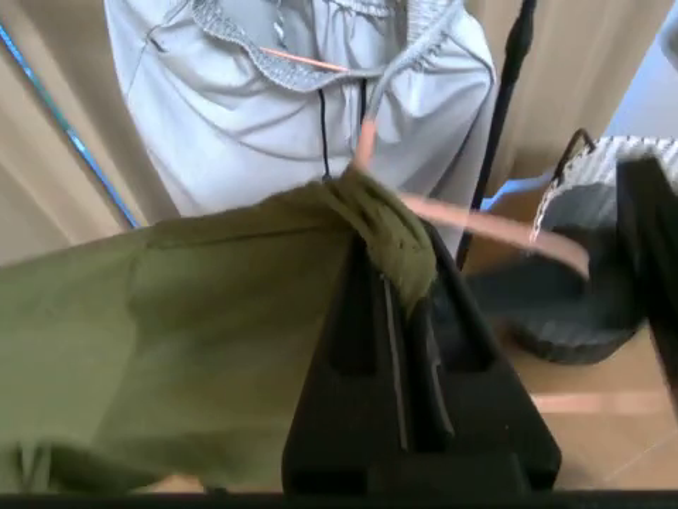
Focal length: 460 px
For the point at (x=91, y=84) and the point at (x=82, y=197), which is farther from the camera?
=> The point at (x=82, y=197).
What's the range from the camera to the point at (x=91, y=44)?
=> 0.607 meters.
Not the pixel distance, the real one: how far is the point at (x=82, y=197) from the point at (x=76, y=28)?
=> 0.259 meters.
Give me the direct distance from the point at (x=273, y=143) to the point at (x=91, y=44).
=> 0.280 meters.
